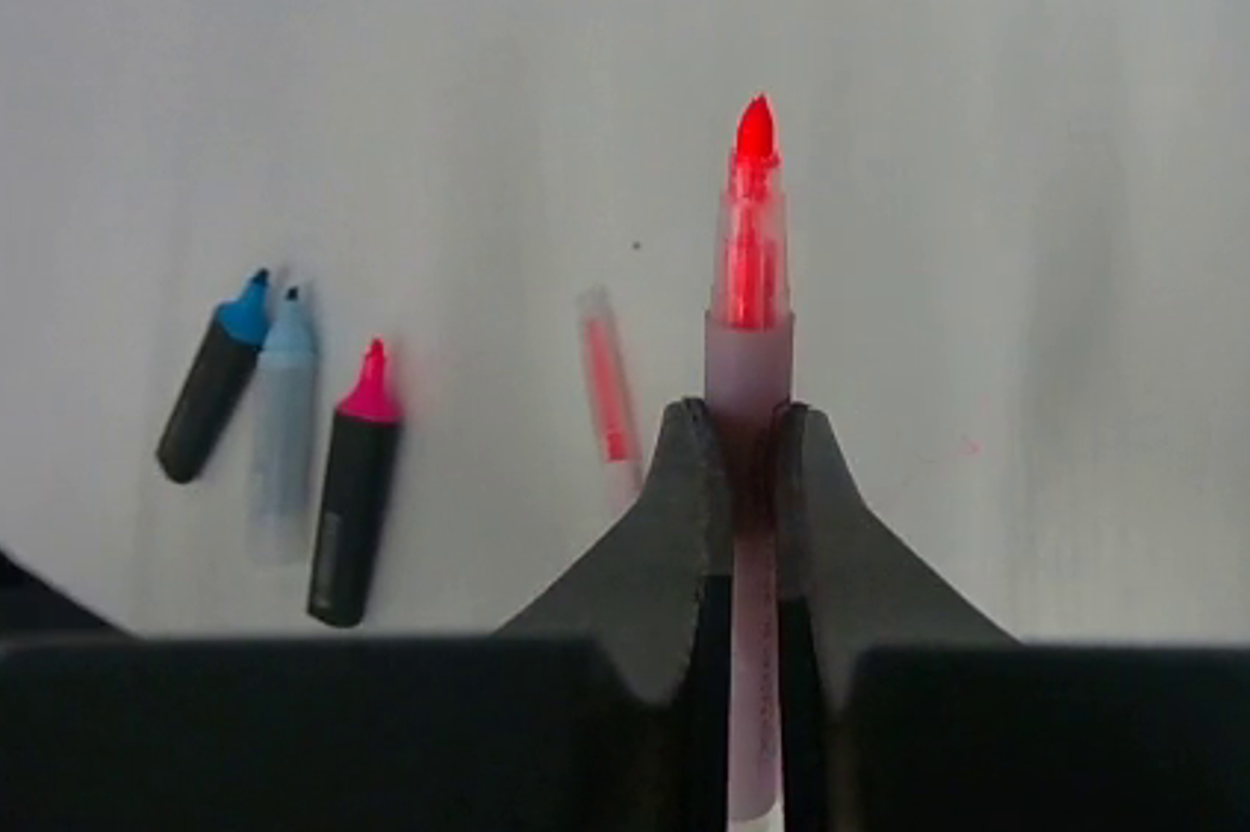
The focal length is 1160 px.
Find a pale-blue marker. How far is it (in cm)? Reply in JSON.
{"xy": [284, 364], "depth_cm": 42.8}
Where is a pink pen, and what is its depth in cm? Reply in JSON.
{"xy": [750, 317], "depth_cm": 13.3}
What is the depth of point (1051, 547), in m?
0.266
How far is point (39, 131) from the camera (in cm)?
59.9
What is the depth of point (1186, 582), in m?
0.248
